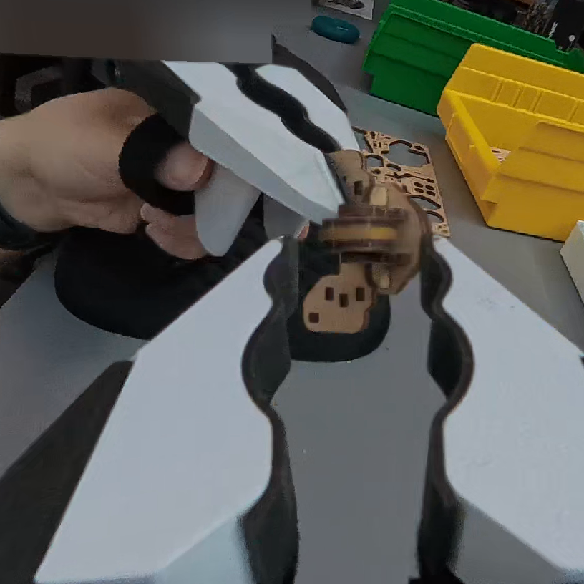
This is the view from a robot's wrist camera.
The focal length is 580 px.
the spot at (367, 105) depth - 0.691 meters
camera-to-round wooden wheel assembly at (376, 234) distance - 0.150 meters
lens-to-plate at (335, 313) distance - 0.164 meters
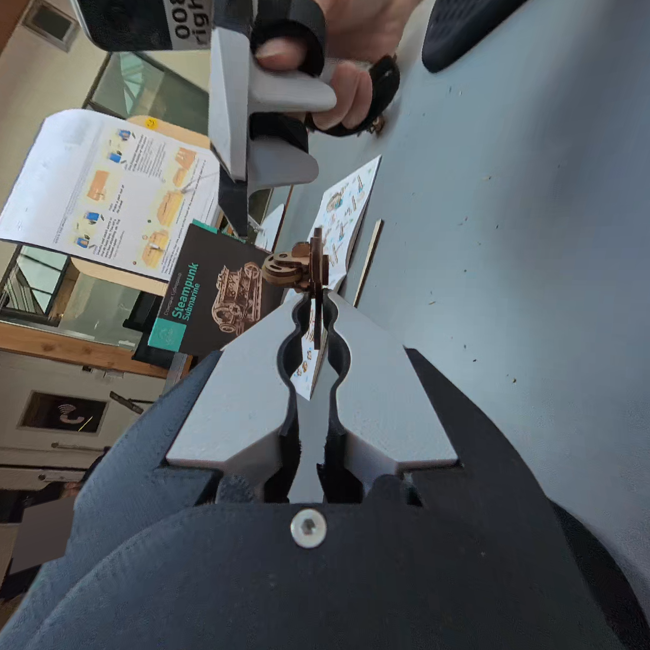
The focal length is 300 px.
the spot at (611, 128) depth - 0.162 meters
camera-to-dark kit box at (216, 295) distance - 0.458 meters
lens-to-thin wooden strip at (369, 260) distance - 0.318 meters
